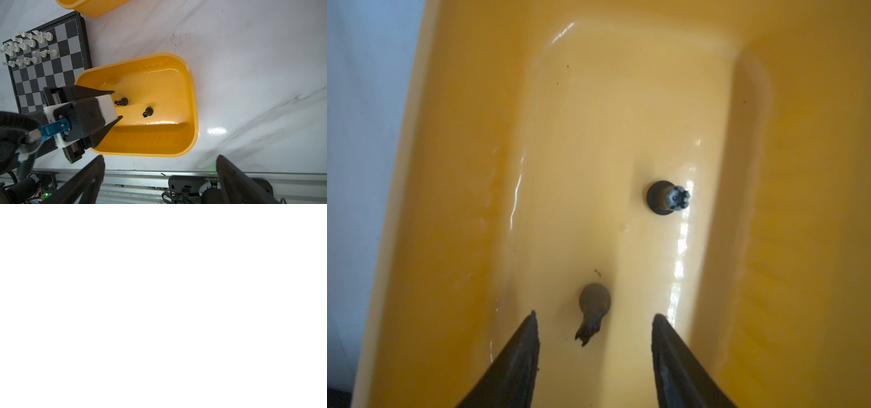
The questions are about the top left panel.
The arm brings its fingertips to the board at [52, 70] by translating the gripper 11 in to the left, 0 in up and 10 in forward.
